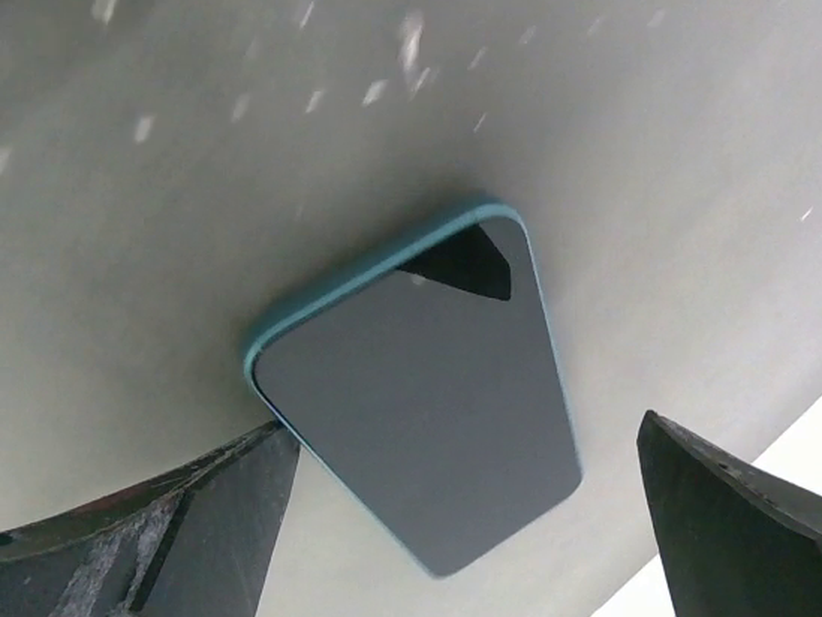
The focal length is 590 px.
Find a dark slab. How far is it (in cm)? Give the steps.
Pixel: (428, 412)
Edges: (321, 461), (550, 335)
Apparent span = sqrt((550 - 321)**2 + (461 - 335)**2) = 261 px
Real span ~ 7.3 cm
Distance from the camera = focal length * real span / apparent span = 590 * 7.3 / 261 = 16.5 cm
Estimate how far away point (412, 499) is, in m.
0.187
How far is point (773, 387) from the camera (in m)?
0.300
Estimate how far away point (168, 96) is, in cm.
9.4
